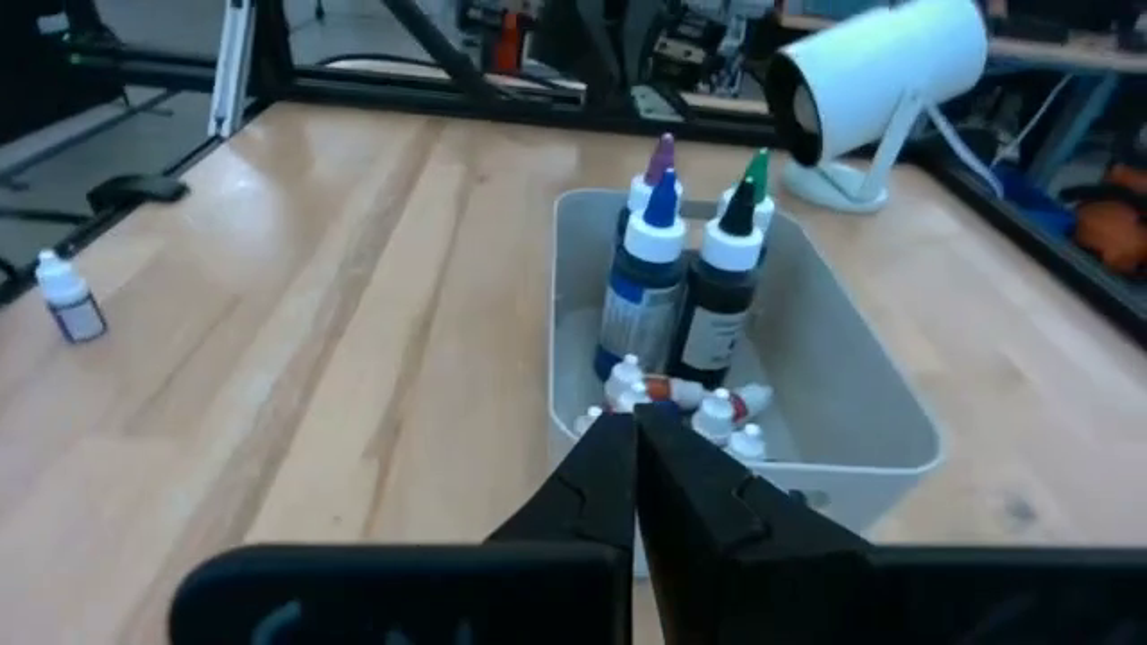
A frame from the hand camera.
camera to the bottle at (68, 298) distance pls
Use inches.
11.5in
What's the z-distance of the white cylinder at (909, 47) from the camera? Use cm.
46.7cm
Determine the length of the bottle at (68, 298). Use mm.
50mm
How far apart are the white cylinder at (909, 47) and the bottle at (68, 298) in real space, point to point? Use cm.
59.3cm
